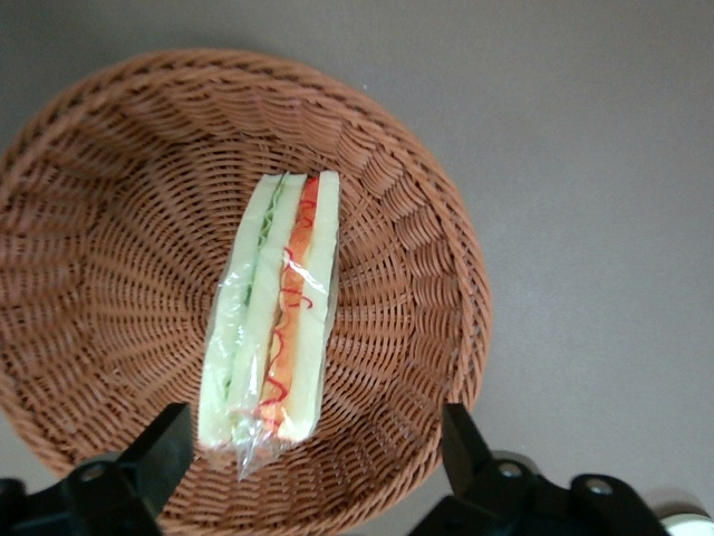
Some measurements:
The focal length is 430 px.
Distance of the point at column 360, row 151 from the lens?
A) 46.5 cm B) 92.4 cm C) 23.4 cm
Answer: C
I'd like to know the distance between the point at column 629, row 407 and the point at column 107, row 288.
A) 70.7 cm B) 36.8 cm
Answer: B
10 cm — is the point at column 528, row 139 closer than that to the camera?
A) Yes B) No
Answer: B
